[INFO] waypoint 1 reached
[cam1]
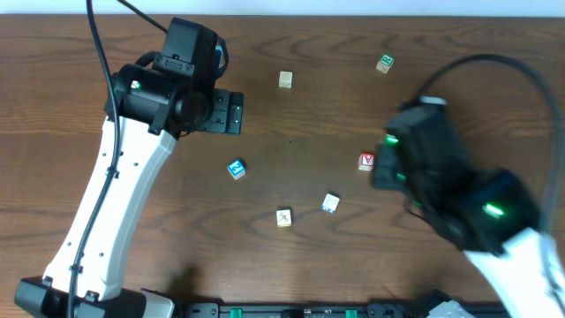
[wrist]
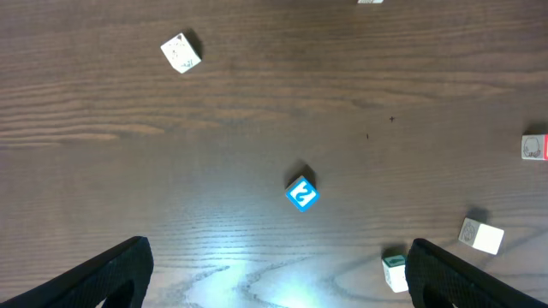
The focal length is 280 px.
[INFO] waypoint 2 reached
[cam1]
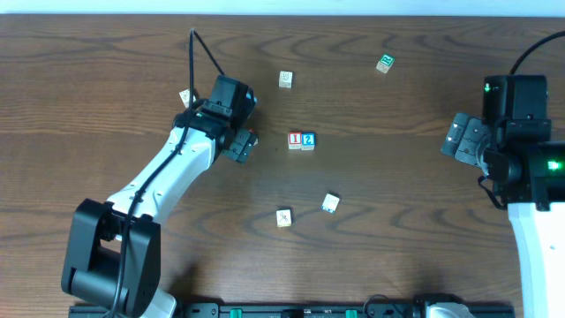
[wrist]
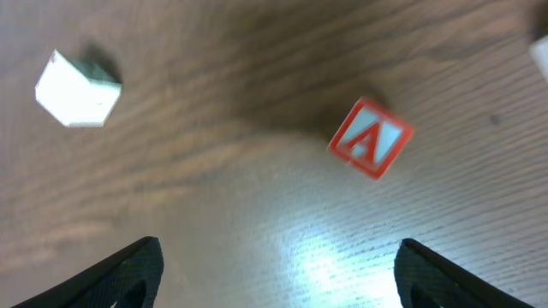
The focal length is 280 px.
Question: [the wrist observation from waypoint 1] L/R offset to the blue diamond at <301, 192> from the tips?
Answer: Right: 1.2 inches.

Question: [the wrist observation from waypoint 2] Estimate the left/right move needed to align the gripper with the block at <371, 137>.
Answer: Right: 1.8 inches.

